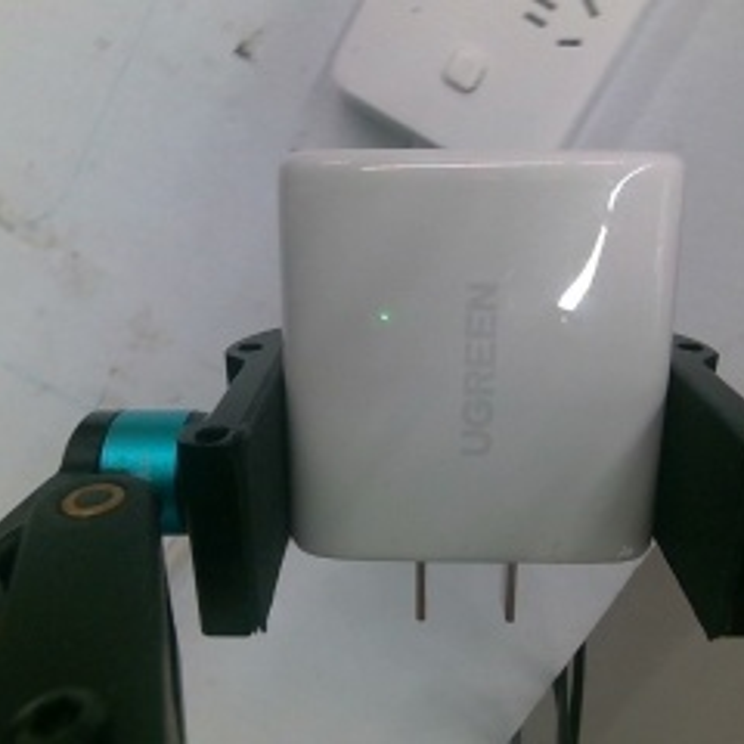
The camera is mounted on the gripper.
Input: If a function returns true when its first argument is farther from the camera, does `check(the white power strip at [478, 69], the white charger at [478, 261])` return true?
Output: yes
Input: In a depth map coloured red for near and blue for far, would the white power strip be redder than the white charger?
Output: no
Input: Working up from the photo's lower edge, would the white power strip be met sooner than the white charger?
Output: no
